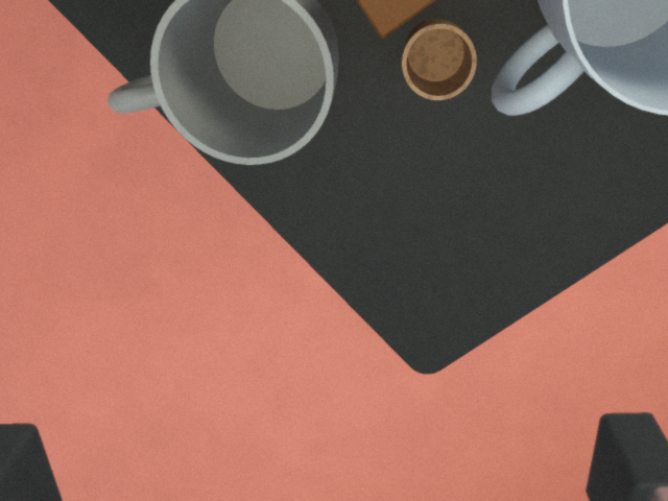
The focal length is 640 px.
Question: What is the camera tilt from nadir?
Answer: 26°

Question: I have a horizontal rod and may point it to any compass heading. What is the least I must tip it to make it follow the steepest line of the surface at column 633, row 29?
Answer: 0°

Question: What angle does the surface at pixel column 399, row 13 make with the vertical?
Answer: 90°

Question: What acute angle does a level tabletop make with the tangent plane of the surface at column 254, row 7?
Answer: 0°

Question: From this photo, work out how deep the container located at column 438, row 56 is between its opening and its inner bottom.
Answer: 0.028 m

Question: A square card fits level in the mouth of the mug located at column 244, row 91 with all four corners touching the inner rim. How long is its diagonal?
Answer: 0.067 m

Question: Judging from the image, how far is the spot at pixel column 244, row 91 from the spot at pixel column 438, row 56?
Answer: 0.100 m

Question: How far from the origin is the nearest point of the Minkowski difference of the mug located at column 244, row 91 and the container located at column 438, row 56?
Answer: 0.028 m

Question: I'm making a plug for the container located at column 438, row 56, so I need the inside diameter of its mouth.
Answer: 0.029 m

